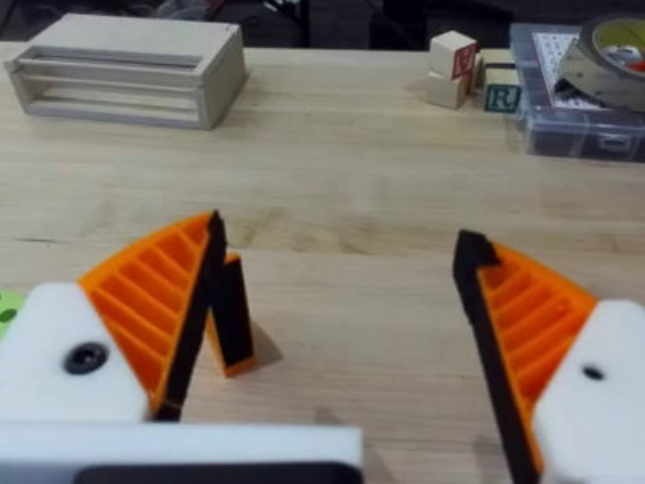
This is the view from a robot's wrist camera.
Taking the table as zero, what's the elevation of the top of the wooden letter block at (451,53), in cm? 5.9
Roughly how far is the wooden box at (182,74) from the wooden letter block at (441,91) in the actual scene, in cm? 23.1
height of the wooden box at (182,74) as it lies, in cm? 5.4
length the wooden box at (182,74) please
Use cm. 20.6
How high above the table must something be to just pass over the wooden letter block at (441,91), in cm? 2.7
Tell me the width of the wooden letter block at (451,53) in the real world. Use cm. 3.8
